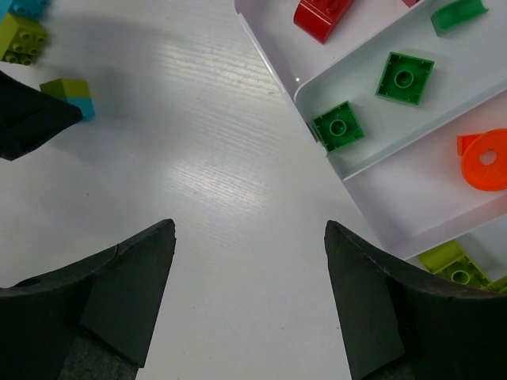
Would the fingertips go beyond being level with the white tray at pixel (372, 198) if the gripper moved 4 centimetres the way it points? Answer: Nope.
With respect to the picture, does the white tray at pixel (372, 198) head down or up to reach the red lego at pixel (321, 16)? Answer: up
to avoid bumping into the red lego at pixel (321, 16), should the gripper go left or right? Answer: left
